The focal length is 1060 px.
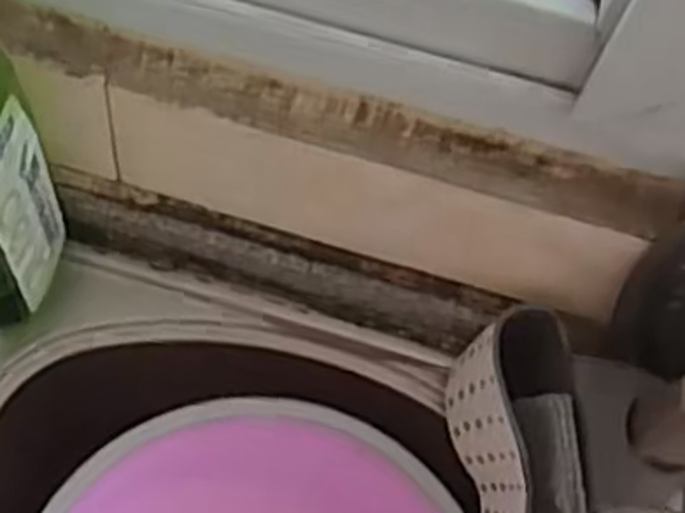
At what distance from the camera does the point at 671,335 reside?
618mm

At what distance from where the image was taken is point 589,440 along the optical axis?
0.594 m

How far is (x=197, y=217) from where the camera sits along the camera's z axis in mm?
665

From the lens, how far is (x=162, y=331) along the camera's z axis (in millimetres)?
687

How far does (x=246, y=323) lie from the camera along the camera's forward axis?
2.268 feet

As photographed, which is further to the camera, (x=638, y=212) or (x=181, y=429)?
(x=181, y=429)

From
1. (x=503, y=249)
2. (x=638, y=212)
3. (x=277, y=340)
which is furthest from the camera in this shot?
(x=277, y=340)

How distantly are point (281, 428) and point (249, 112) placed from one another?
8.08 inches

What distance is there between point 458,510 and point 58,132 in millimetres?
341

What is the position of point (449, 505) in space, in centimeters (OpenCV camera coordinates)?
(6.5, 15.3, 65.8)

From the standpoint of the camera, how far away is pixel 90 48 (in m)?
0.582

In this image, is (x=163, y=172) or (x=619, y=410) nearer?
(x=619, y=410)

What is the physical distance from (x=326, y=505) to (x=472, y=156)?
0.790 feet

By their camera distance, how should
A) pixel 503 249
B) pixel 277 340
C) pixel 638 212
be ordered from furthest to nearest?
pixel 277 340
pixel 503 249
pixel 638 212

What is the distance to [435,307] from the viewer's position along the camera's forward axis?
67.2 centimetres

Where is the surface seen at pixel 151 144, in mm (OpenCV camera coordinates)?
(-118, -70, 651)

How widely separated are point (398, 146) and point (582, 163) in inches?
3.82

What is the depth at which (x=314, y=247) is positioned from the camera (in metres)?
0.668

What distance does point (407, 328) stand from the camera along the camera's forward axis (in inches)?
26.96

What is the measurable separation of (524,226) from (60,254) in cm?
28.7

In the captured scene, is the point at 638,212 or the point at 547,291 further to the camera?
the point at 547,291

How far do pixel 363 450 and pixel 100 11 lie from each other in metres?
0.308

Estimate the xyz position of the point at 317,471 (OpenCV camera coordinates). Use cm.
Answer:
(-1.6, 13.5, 66.5)
